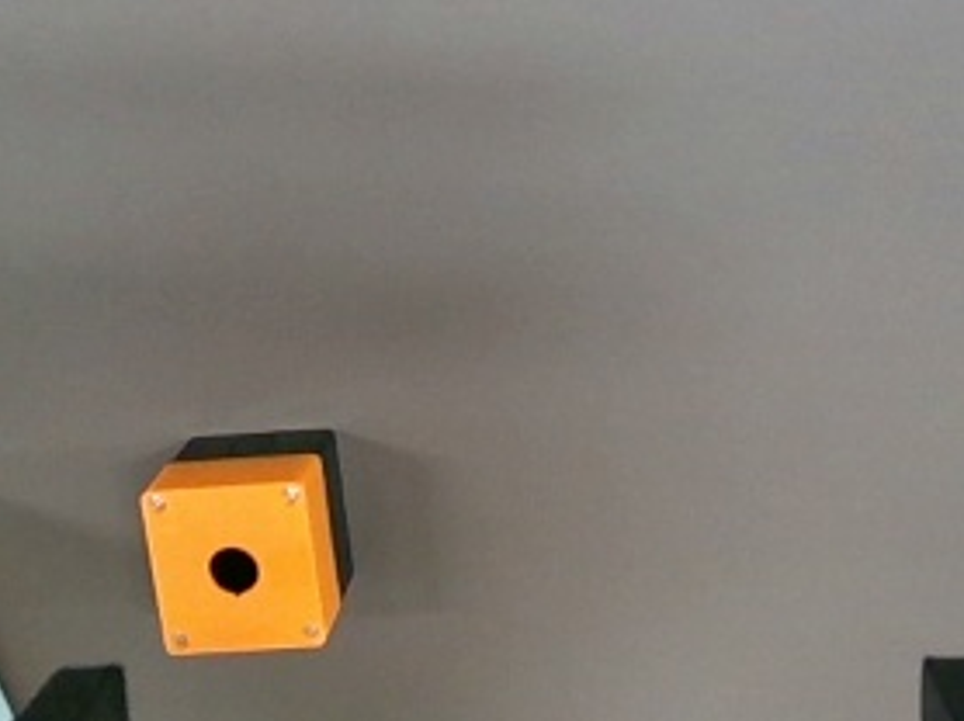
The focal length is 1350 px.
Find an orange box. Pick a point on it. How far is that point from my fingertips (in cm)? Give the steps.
Where the fingertips would meet: at (526, 684), depth ~ 16.4 cm
Orange box: at (247, 545), depth ~ 57.7 cm
Ahead = object depth - fingertip depth = 57.7 - 16.4 = 41.3 cm
Right of the fingertips ~ -14.7 cm
Down from the fingertips ~ 9.1 cm
Distance = sqrt(ahead**2 + right**2 + down**2) = sqrt(41.3**2 + (-14.7)**2 + 9.1**2) = 44.8 cm
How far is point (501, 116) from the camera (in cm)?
60.1
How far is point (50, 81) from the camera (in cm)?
60.2
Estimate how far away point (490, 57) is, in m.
0.59
